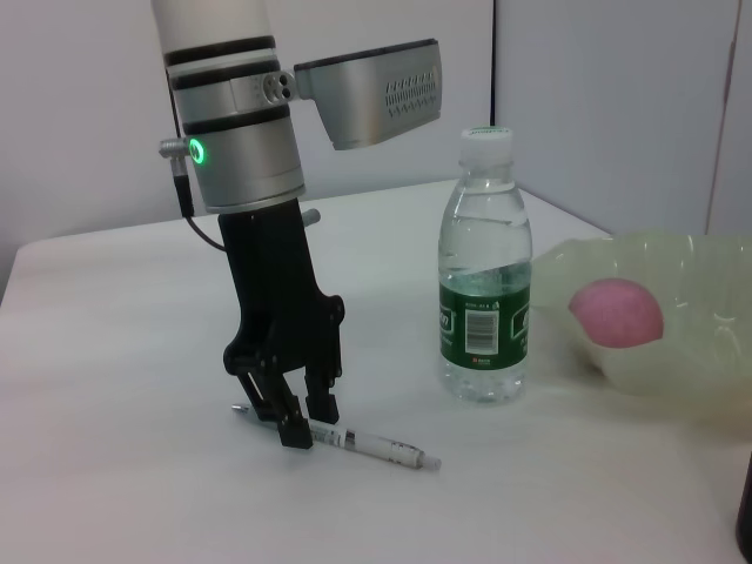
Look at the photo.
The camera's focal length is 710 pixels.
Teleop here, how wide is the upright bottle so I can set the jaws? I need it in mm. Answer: ~57mm
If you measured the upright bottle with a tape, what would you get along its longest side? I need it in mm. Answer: ~182mm
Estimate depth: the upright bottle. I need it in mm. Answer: ~439mm
